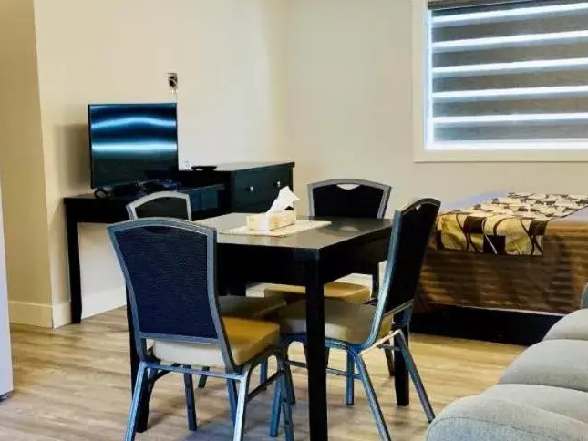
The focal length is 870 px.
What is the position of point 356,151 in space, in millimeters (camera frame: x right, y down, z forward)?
(510, -569, 7262)

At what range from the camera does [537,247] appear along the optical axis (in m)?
4.43

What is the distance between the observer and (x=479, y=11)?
22.3 ft

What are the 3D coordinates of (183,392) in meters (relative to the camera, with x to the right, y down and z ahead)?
(-0.50, 0.78, 3.95)

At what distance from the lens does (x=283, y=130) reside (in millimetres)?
7519

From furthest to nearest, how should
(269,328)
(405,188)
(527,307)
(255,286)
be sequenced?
(405,188)
(255,286)
(527,307)
(269,328)

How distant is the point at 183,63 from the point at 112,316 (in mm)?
1944

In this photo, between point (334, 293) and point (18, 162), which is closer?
point (334, 293)

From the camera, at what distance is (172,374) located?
4.25m

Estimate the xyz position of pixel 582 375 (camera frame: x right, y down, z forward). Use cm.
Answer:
(76, 41, 241)

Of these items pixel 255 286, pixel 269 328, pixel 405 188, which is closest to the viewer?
pixel 269 328

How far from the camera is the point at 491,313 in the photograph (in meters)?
4.64

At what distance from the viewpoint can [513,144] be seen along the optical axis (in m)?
6.79

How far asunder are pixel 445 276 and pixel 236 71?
2872 millimetres

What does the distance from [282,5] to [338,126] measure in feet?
3.75

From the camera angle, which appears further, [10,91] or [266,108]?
[266,108]

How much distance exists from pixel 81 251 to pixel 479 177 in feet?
10.4

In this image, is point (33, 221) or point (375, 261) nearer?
point (375, 261)

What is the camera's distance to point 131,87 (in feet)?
18.5

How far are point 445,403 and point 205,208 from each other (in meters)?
2.24

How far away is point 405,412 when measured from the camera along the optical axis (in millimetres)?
3634

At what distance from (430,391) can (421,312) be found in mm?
937

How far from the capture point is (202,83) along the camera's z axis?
21.0 feet
